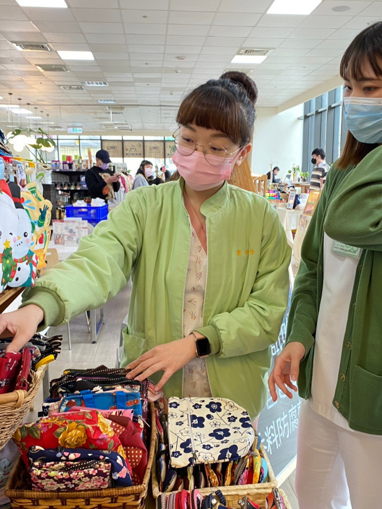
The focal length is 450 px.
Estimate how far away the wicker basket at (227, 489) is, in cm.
98.9
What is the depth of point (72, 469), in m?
0.889
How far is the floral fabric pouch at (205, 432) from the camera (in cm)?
109.0
